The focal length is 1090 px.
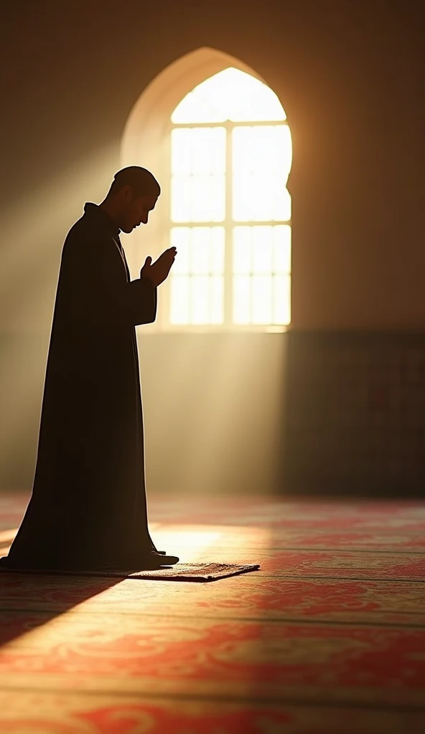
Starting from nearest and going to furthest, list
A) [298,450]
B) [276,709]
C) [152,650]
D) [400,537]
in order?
[276,709]
[152,650]
[400,537]
[298,450]

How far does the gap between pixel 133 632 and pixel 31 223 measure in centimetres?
750

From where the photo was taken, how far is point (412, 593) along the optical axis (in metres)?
3.79

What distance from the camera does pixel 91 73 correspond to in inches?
395

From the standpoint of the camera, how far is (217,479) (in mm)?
9680

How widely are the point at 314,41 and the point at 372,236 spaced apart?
180 cm

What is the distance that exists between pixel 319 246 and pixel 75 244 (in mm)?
5286

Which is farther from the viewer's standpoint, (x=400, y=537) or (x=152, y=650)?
(x=400, y=537)

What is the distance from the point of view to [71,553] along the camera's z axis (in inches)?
172

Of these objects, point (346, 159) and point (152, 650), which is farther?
point (346, 159)

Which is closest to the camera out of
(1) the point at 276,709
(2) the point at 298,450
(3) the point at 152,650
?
(1) the point at 276,709

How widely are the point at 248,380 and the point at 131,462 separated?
5212mm

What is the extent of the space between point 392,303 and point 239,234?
5.59 ft

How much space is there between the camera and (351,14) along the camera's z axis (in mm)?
9539

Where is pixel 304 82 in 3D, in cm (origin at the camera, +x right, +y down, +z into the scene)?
(81, -251, 959)

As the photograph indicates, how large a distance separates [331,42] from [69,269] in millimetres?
5869

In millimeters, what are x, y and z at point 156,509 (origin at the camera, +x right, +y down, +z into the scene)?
(-392, 1005, 7691)

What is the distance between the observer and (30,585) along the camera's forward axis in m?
3.94

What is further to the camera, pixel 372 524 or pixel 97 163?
pixel 97 163

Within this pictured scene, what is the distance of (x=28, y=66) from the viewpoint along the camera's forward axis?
10133 millimetres

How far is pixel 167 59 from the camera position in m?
9.87

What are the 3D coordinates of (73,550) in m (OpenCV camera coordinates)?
(-0.56, 0.73, 4.36)

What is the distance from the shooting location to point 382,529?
20.5 ft
